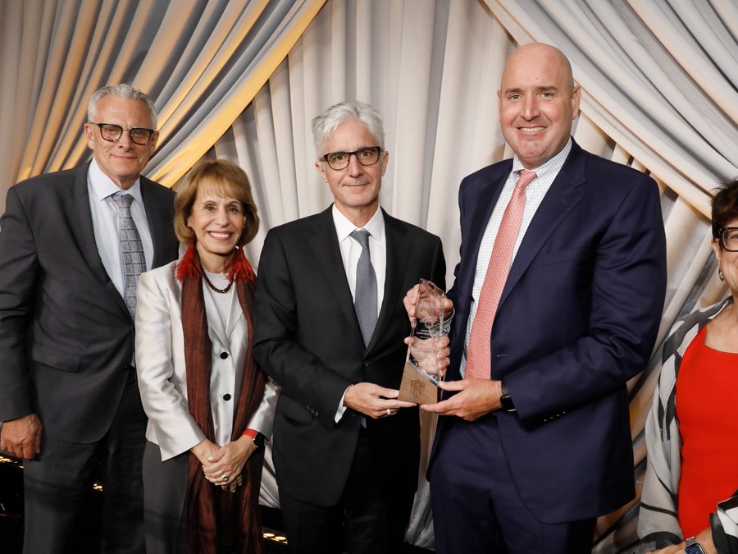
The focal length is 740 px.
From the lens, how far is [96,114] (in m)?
2.73

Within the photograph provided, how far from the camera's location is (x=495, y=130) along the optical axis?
294 centimetres

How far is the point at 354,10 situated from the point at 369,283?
1625 millimetres

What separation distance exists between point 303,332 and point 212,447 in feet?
1.59

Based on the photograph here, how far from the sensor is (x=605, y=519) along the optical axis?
2840mm

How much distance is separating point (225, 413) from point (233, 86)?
1.75 meters

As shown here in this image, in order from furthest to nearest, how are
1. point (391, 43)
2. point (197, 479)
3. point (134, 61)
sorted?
point (134, 61)
point (391, 43)
point (197, 479)

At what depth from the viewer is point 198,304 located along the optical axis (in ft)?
7.82

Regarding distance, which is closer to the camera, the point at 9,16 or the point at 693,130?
the point at 693,130

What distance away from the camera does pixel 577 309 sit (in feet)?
6.20

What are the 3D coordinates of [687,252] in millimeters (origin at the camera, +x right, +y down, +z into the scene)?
(1165, -90, 2671)

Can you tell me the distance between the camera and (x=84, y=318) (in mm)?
2639

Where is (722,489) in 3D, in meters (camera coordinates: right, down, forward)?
(0.84, 0.50, 1.73)

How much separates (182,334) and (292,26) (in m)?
1.62

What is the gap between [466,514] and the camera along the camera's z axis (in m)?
2.01

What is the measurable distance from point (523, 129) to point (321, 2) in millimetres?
1639

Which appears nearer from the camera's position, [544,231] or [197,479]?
[544,231]

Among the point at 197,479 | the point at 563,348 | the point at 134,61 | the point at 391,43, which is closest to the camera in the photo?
the point at 563,348

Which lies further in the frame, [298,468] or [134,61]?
[134,61]

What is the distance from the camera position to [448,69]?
120 inches

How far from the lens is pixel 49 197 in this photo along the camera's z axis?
2657 millimetres

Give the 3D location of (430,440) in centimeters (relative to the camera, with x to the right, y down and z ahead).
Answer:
(27, 71, 323)

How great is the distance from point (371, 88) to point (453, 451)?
1839 millimetres
